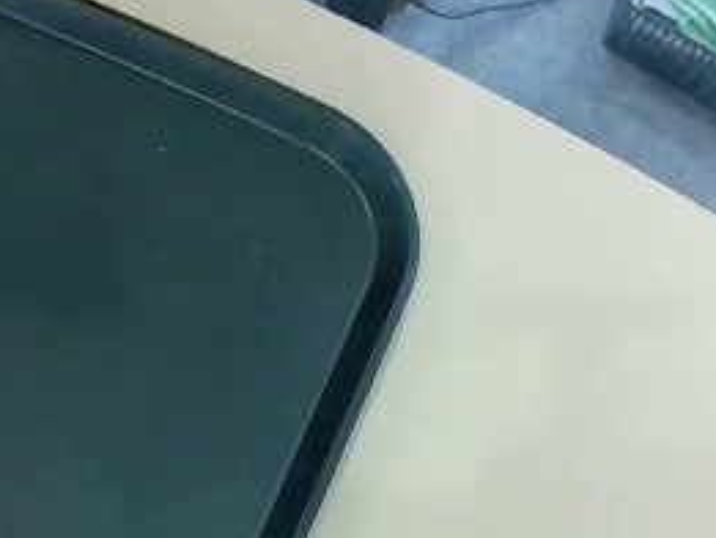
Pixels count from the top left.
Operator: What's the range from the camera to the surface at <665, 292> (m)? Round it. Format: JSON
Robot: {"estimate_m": 0.41}
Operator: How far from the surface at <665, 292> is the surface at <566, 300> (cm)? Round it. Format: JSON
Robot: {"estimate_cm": 5}
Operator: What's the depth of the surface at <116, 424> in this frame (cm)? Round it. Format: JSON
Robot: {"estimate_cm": 34}
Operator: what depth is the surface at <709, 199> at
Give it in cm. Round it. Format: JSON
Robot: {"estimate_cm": 152}
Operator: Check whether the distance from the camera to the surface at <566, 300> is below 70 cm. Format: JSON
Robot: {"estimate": true}
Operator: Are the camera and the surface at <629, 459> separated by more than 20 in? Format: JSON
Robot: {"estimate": false}
